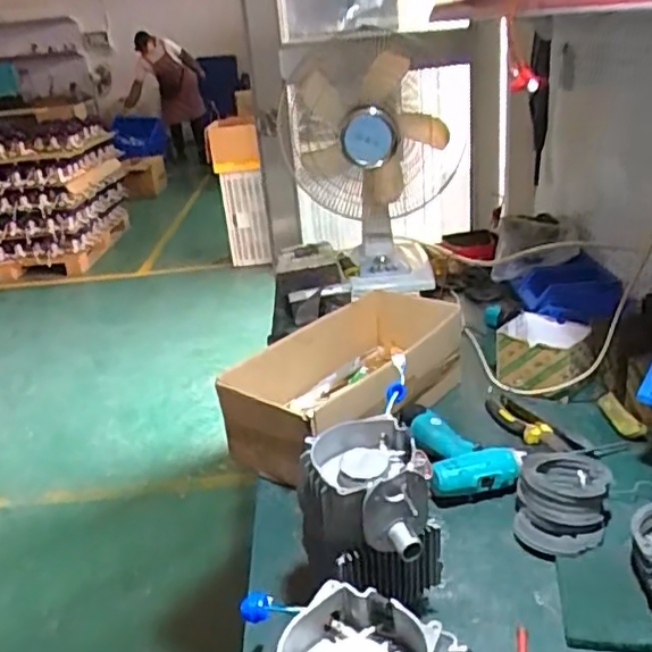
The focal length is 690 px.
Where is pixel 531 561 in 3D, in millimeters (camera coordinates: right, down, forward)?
(249, 286, 841)

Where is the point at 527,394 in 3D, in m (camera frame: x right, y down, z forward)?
(0.344, 0.117, 1.182)

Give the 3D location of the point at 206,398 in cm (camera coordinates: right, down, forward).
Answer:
(-46.5, 28.0, 268.9)

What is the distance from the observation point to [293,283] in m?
1.623

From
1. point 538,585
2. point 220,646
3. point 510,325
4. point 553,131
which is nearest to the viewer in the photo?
point 538,585

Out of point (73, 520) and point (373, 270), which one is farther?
point (73, 520)

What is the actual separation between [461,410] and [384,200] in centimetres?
65.0

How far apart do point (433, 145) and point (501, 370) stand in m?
0.529

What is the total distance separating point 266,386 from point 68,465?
153.1cm

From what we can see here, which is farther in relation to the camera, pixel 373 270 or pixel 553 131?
pixel 553 131

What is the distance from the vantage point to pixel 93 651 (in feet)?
5.382

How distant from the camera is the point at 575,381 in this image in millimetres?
1139

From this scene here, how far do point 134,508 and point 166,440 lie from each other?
0.847ft

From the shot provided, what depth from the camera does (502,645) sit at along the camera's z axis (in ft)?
2.392

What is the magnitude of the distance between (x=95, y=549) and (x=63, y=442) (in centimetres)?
50.9

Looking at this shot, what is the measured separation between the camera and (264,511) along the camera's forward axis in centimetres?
95.7

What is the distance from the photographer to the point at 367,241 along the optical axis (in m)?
1.812

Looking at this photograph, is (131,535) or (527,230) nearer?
(527,230)

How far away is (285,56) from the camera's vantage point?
1.720 metres

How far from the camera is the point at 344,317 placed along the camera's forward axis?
4.249 ft

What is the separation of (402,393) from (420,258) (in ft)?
3.061

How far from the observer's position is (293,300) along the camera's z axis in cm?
160.6

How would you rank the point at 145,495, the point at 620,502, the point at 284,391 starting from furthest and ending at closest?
the point at 145,495 > the point at 284,391 > the point at 620,502
